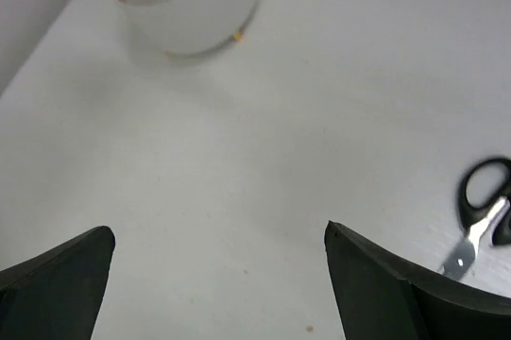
Query: Where's the black-handled scissors at pixel 492,209 relative to the claw, left or right?
Result: Right
Query: With 7 inches more along my pointing direction, would I still be short of the black-handled scissors at pixel 492,209?
Result: No
